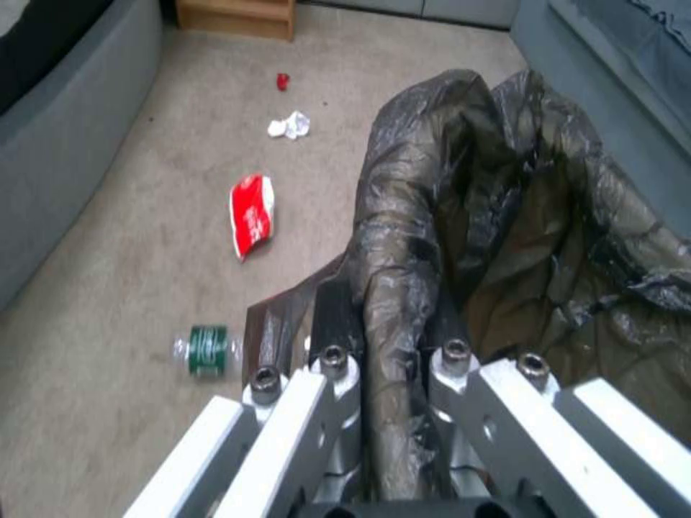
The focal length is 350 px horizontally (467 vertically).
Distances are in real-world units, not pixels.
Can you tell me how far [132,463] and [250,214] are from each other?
392 mm

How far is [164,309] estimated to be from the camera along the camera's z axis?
25.25 inches

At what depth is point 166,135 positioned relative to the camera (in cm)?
91.4

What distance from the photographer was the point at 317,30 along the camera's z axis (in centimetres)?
133.9

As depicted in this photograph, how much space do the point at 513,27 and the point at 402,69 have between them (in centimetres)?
61.3

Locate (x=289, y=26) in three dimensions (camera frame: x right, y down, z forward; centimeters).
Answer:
(-19.8, -63.3, 125.6)

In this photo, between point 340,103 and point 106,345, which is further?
point 340,103

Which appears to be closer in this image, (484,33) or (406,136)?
(406,136)

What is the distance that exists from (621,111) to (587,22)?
25.8 centimetres

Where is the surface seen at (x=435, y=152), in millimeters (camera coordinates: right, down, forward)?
(37, -34, 144)

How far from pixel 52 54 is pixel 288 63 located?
0.66 meters

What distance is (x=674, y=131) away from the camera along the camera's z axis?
796 millimetres

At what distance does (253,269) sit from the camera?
2.356 ft

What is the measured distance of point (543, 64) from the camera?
129.0 cm

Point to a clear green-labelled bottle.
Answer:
(207, 350)

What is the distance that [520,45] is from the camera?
1.43 metres

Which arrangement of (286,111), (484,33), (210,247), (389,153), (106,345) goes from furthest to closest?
(484,33) → (286,111) → (210,247) → (106,345) → (389,153)

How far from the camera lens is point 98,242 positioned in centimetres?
70.4
